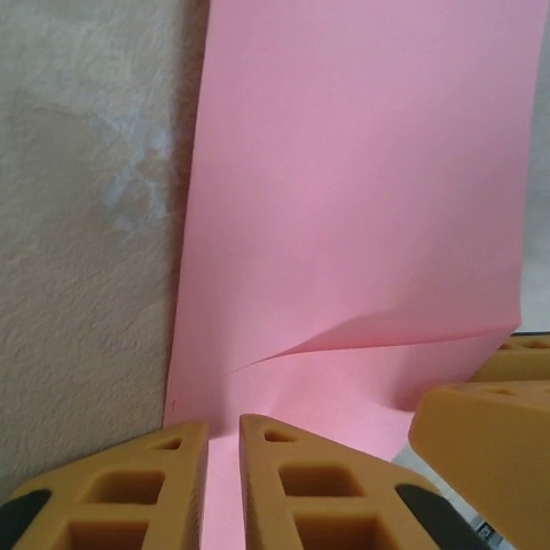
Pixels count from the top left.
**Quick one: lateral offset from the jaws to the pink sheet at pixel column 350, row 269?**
Close to 0.029 m to the right.

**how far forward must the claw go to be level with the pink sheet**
Roughly 0.021 m.

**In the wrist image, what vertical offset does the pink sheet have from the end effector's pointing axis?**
Looks like 0.028 m up.

